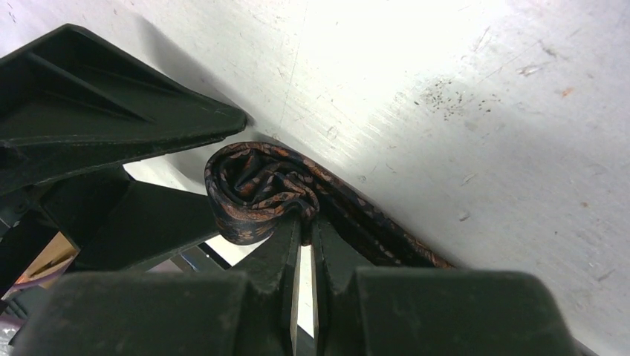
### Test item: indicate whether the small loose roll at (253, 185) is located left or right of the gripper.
left

